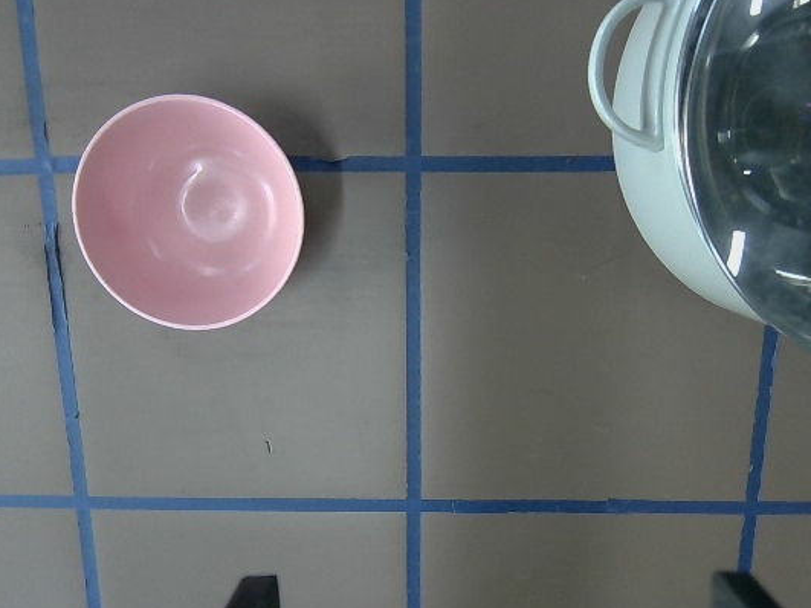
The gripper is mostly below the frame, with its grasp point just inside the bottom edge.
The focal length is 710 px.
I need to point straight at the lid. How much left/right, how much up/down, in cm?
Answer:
Right 19.6cm, up 15.9cm.
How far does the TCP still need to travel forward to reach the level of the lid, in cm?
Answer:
25.9cm.
